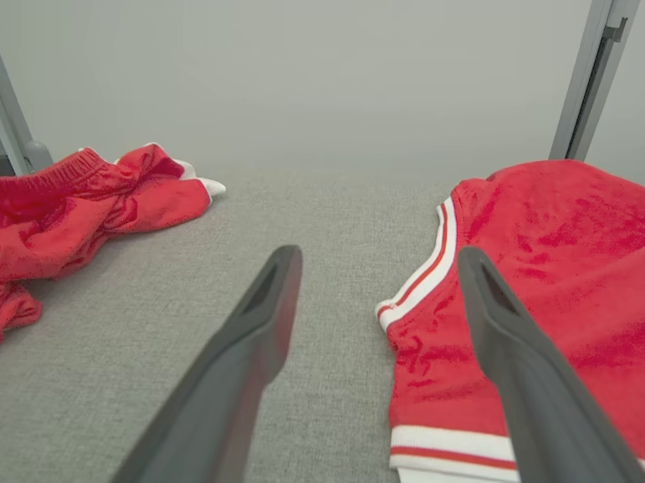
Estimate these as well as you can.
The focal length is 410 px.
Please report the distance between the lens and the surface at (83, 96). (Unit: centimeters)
78.8
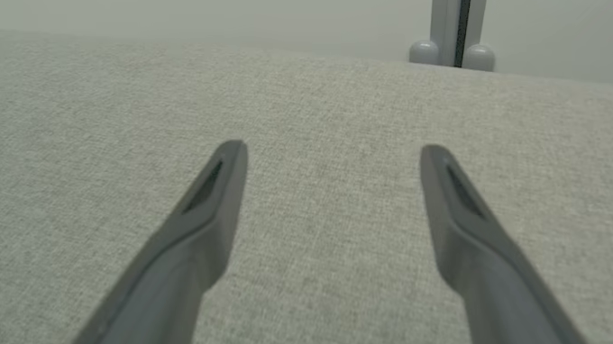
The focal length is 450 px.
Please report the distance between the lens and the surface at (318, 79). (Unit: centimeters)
28.6
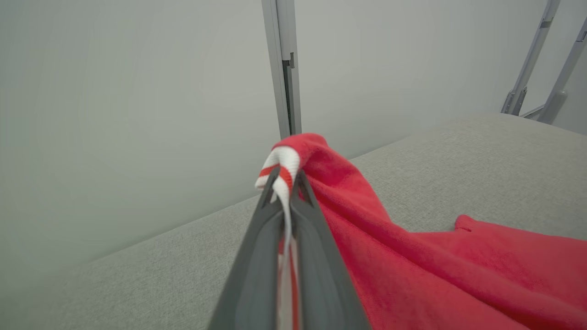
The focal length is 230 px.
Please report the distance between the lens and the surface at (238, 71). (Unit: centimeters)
47.2
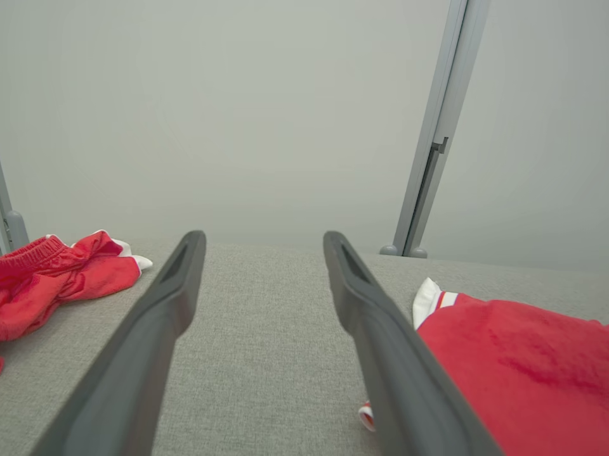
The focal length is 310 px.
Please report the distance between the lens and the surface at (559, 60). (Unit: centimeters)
61.0
